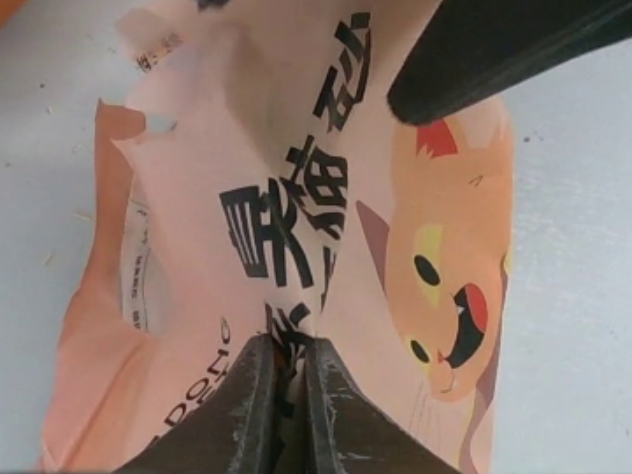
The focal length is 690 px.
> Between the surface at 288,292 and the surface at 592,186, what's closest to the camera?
surface at 288,292
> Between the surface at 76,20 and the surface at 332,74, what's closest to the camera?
surface at 332,74
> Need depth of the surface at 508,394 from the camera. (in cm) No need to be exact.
31
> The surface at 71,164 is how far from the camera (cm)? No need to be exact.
32
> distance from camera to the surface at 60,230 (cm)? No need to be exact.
31
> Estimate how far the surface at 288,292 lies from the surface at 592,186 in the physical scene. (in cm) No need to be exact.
25
